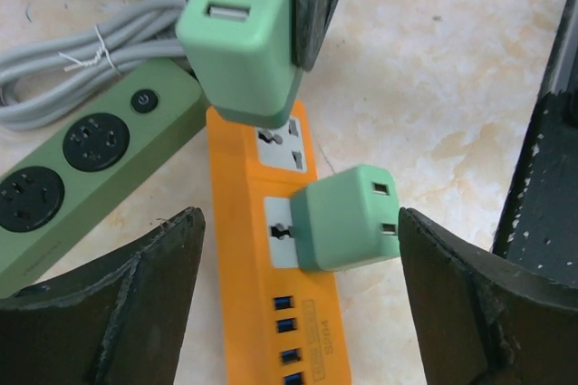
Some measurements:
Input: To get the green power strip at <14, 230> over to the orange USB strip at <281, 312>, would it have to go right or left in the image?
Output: right
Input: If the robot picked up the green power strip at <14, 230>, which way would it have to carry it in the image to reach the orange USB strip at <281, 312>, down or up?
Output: down
